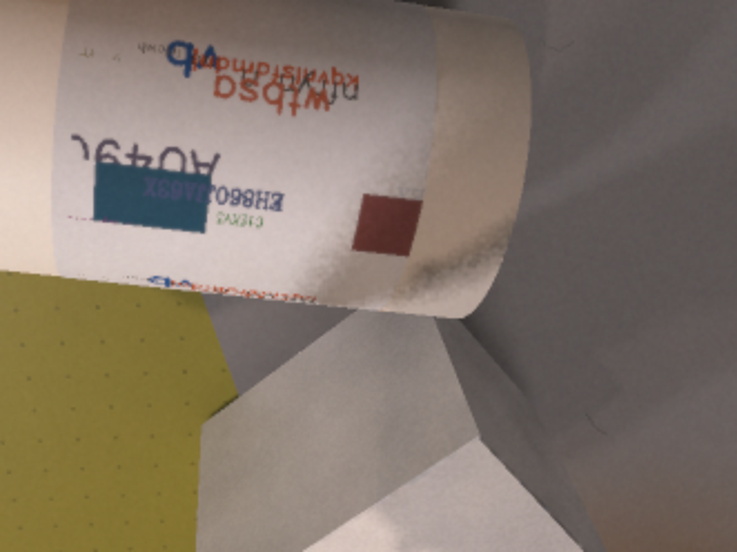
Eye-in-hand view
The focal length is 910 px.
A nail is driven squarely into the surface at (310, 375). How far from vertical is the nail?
about 90°
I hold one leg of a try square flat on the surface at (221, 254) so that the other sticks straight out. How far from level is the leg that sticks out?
about 67°
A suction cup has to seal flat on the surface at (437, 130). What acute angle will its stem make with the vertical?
about 31°
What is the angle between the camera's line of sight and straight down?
about 28°
